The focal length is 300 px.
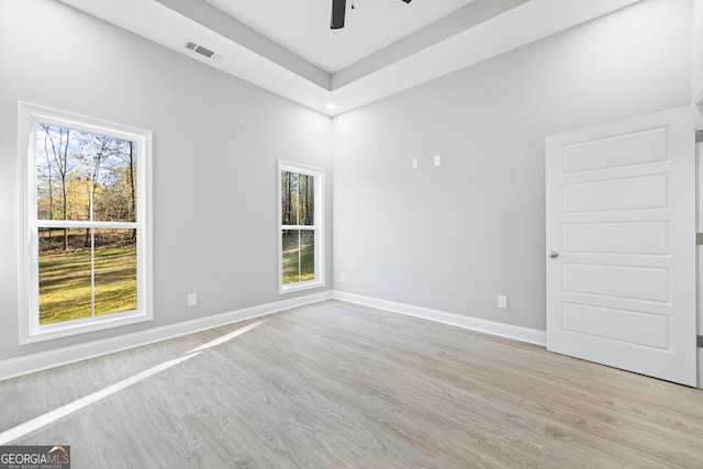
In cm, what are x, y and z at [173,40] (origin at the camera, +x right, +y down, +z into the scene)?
(-184, -200, 304)

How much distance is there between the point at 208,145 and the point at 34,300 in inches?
83.3

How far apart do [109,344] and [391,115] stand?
4208 millimetres

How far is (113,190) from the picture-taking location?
115 inches

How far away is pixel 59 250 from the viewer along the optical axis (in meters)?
2.62

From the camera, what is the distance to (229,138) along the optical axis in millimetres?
3670

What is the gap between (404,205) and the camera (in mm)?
4117

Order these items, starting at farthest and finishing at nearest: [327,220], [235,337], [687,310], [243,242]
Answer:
[327,220] > [243,242] > [235,337] > [687,310]

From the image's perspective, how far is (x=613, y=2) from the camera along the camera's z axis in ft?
8.31

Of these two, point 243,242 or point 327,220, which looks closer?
point 243,242

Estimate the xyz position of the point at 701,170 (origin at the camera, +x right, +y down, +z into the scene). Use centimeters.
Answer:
(258, -47, 218)

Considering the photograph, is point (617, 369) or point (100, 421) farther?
point (617, 369)

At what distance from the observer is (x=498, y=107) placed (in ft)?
10.8

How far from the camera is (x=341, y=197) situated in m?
4.94

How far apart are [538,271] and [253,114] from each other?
388cm

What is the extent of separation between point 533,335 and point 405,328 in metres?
1.30

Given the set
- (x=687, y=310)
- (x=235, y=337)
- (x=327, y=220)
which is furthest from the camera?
(x=327, y=220)

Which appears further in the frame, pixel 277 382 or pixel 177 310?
pixel 177 310

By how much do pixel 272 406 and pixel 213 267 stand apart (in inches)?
82.8

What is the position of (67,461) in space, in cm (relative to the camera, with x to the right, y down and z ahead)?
(-140, 112, 146)

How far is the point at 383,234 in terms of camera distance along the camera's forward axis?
171 inches

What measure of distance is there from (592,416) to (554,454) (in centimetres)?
54

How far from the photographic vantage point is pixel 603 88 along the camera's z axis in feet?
8.84
